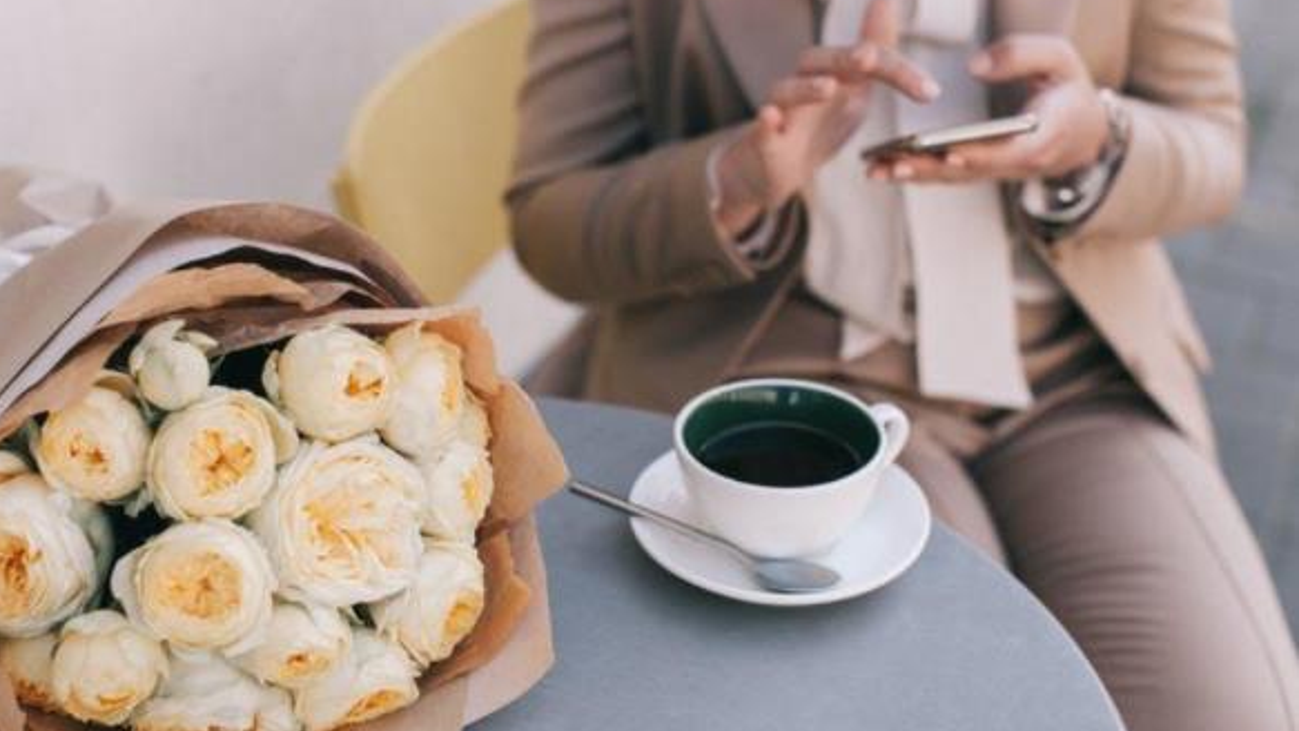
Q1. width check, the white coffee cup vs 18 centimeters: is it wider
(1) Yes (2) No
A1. 2

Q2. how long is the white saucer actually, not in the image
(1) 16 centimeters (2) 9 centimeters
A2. 1

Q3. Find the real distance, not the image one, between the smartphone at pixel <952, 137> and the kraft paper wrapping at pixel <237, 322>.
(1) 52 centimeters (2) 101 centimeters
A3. 1

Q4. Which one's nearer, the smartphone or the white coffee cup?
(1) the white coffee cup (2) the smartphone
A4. 1

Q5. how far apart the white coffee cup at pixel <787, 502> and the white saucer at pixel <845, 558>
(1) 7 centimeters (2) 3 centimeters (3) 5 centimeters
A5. 1

